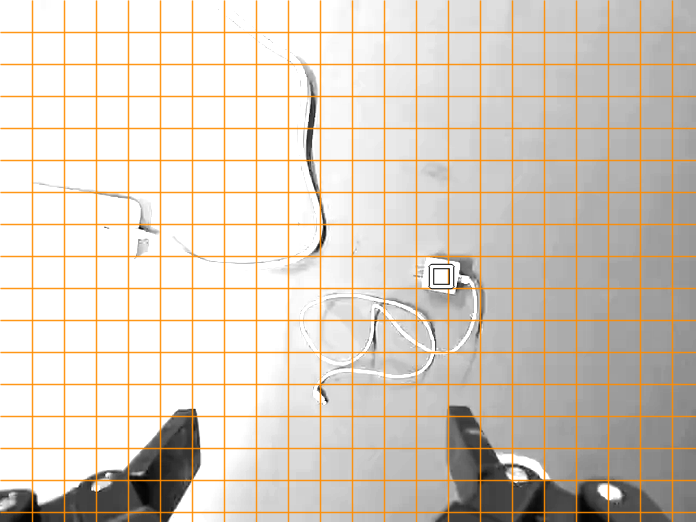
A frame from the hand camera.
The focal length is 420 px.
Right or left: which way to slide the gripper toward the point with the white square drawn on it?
right
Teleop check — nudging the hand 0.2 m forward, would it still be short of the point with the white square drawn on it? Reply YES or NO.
YES
